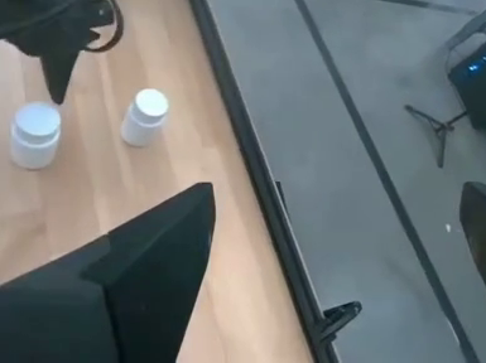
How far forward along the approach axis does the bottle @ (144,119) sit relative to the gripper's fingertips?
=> 32.9 centimetres
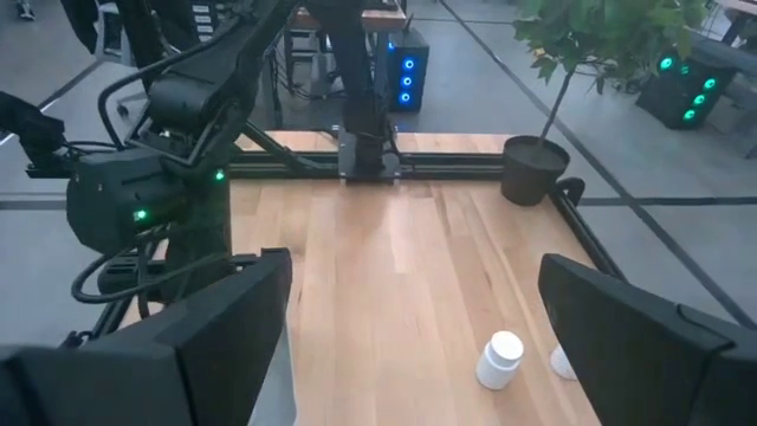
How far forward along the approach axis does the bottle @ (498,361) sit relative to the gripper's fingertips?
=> 25.0 centimetres
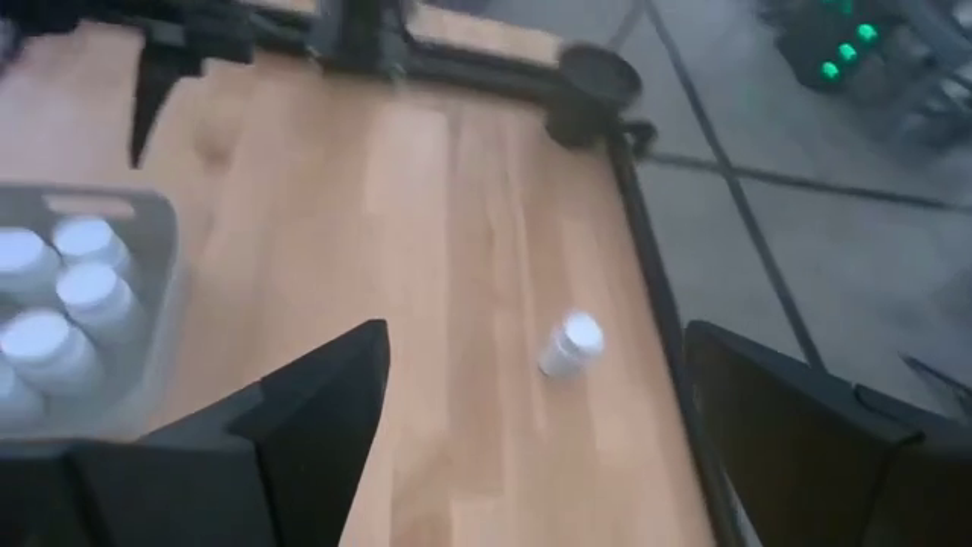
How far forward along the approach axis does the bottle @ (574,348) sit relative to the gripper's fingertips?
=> 29.3 centimetres
